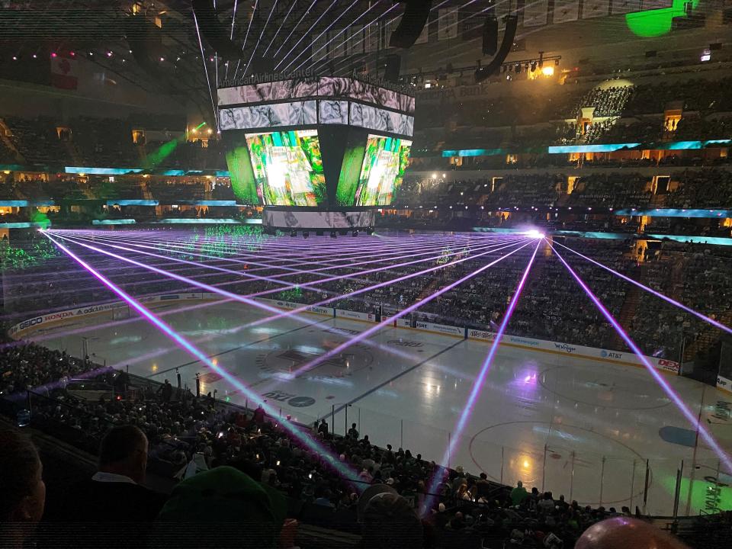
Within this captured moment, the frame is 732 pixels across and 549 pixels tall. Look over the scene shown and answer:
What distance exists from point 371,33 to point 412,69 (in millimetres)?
8970

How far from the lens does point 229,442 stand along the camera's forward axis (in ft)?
30.7

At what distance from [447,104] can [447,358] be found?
2741 centimetres

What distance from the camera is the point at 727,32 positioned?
30109mm

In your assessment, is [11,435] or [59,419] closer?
[11,435]

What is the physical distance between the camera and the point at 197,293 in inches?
1282

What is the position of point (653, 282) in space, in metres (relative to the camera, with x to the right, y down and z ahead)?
(13.86, 0.39, 23.38)

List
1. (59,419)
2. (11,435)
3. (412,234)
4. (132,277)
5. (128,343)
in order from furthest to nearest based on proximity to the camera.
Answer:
(412,234) > (132,277) > (128,343) > (59,419) > (11,435)

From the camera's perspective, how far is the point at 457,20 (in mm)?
33625

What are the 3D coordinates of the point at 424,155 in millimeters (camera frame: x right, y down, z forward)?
(4584, -9378, 38156)

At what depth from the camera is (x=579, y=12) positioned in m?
32.7

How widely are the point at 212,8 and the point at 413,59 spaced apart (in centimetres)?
2797

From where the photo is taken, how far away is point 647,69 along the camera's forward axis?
32.7 meters

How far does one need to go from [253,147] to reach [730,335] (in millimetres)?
18453

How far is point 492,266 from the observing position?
28.4 m

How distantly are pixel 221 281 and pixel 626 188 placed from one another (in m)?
27.4

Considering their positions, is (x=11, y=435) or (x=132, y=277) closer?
(x=11, y=435)

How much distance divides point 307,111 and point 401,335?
12617mm

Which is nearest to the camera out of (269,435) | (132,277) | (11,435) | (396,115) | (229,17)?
(11,435)

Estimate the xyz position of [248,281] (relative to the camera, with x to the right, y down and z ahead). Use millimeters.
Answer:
(-7948, 492, 32969)

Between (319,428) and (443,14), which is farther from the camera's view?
(443,14)

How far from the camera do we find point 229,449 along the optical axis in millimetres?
8914

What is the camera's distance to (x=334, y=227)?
1705cm
